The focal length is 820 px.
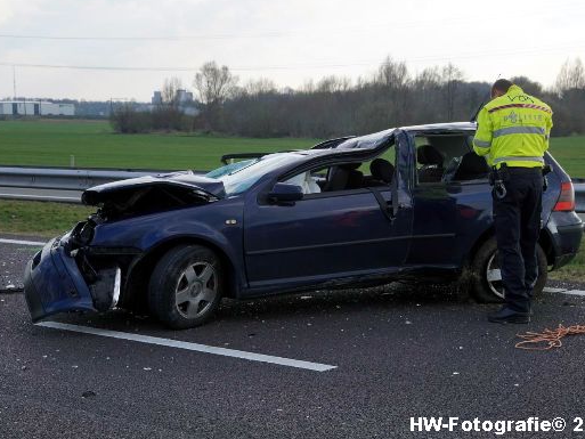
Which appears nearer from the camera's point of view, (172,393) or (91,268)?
(172,393)

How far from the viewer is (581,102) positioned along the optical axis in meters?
73.2

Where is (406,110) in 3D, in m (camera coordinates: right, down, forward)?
(8.83, -8.48, 63.57)

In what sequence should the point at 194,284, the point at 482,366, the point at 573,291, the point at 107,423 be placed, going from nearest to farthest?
the point at 107,423, the point at 482,366, the point at 194,284, the point at 573,291

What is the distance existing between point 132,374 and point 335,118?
211 ft

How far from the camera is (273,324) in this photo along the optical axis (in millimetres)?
6242

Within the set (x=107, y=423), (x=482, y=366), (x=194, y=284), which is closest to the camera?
(x=107, y=423)

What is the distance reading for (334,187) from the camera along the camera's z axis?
22.1 ft

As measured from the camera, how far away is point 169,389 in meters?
4.73

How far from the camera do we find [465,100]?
192 feet

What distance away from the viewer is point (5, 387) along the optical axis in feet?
15.7

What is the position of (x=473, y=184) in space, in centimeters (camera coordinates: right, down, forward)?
(150, -29, 681)

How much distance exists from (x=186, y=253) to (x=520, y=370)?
2.47 m

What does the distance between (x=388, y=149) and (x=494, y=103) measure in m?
1.00

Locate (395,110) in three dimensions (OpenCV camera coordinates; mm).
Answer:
(7859, -8383, 62855)

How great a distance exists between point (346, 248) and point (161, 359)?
181cm

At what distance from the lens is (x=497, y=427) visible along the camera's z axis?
4.07 meters

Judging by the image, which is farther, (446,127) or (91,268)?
(446,127)

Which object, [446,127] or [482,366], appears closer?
[482,366]

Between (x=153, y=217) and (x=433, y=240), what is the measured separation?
89.0 inches

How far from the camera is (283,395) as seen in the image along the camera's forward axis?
15.1ft

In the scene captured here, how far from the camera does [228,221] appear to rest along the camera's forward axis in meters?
6.15

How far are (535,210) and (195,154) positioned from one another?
41.4m
